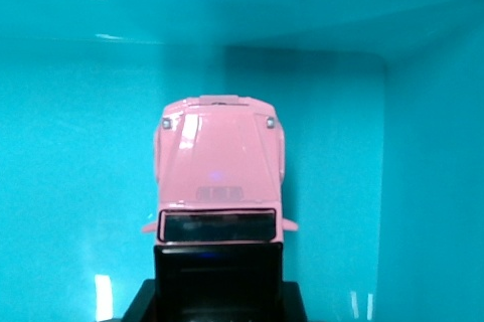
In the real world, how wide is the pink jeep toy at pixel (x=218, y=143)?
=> about 2 inches
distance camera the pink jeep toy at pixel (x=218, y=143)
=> about 6 inches
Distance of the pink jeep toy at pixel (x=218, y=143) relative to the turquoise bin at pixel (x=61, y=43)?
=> about 6 inches
